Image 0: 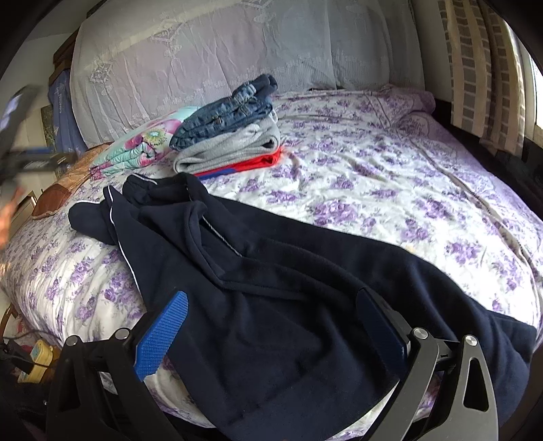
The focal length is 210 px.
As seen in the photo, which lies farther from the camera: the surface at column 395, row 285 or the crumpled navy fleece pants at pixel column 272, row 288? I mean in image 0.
the crumpled navy fleece pants at pixel column 272, row 288

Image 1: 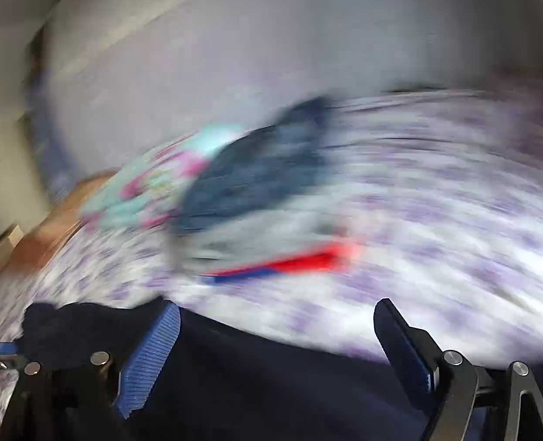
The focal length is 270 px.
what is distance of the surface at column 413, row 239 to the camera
approximately 27.6 centimetres

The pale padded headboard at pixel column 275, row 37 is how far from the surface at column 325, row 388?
approximately 80.3 centimetres

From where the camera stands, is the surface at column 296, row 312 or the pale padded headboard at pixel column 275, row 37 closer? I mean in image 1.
the surface at column 296, row 312

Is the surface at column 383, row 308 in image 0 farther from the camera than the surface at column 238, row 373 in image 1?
no

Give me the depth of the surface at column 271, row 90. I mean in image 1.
approximately 74.5 centimetres

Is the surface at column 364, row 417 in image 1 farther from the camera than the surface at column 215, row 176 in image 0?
no

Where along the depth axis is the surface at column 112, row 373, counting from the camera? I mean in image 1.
approximately 6.0 centimetres

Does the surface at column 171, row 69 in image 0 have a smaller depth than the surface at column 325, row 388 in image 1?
no

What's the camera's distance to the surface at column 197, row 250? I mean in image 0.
approximately 19.0 centimetres

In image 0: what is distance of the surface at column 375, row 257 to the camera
approximately 16.7 centimetres

